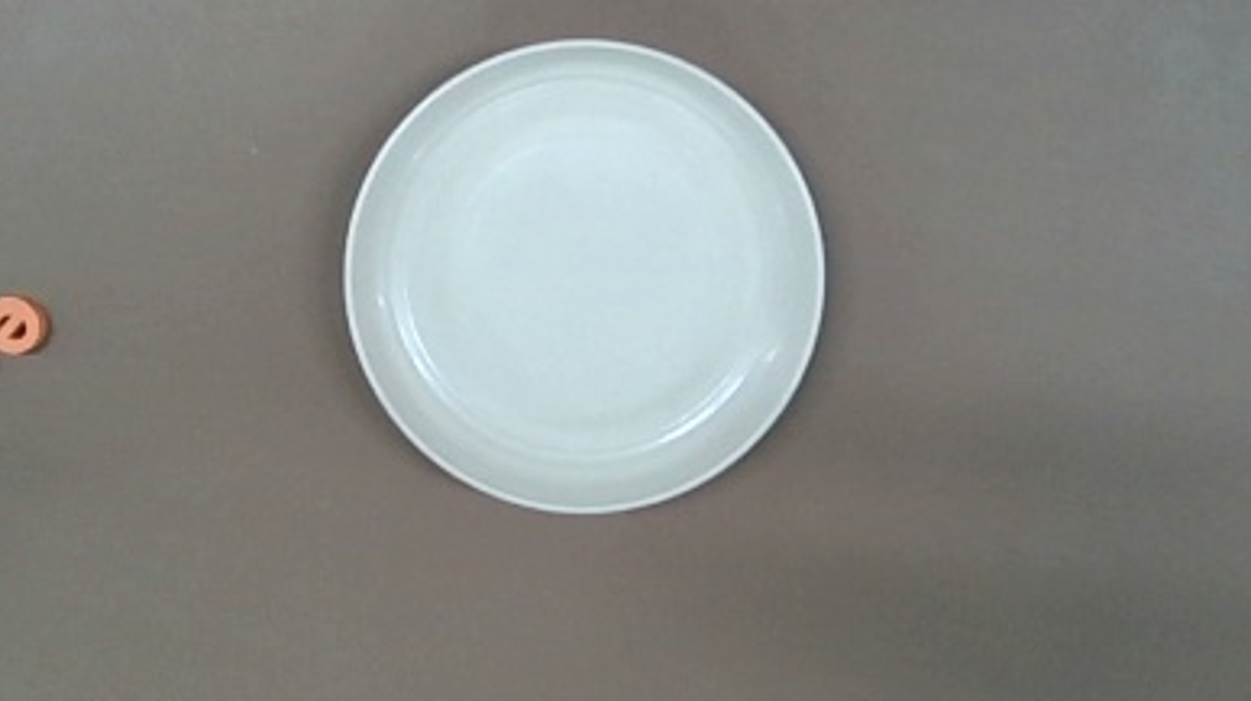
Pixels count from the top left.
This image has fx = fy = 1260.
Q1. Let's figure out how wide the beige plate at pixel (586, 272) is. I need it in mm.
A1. 200 millimetres, roughly.

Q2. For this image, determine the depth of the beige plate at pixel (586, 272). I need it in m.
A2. That's 0.538 metres.

